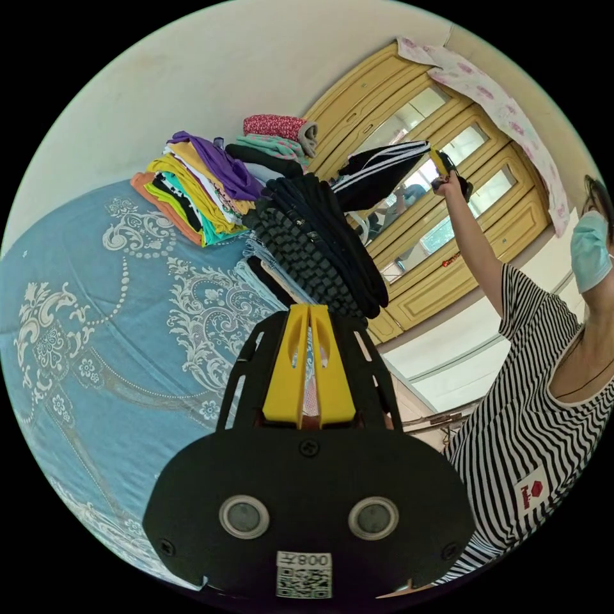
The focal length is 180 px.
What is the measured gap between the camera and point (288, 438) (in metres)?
0.05

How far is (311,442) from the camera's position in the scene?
49 millimetres

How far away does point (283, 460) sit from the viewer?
0.04 metres

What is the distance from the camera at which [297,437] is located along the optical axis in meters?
0.05

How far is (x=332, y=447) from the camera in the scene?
0.05 metres

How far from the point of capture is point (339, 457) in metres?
0.04

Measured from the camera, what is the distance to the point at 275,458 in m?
0.04

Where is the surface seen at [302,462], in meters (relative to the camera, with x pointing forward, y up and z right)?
(0.043, -0.046, -0.002)

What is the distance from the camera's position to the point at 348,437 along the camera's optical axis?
50 mm

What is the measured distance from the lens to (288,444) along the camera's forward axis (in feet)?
0.16
